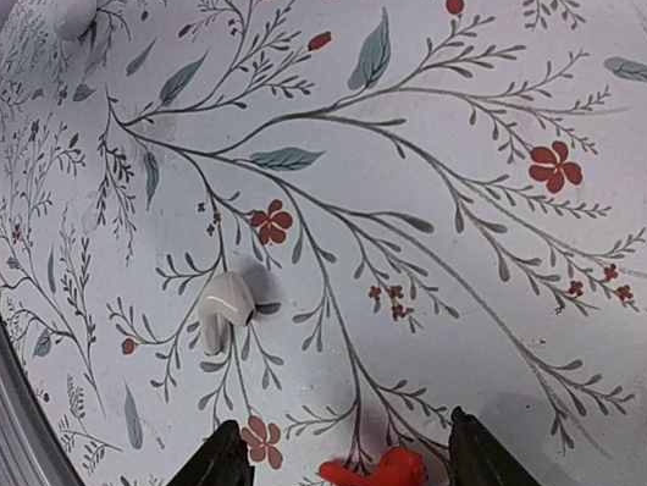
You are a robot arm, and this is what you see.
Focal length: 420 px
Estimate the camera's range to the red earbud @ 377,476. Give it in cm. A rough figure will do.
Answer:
About 10 centimeters.
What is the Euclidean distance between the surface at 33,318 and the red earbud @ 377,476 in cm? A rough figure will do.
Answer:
Looks like 23 centimeters.
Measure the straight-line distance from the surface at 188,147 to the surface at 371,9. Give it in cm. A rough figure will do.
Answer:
That's roughly 9 centimeters.
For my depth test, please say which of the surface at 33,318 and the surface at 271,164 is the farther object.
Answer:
The surface at 33,318, I'd say.
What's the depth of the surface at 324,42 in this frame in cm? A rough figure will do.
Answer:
Somewhere near 14 centimeters.
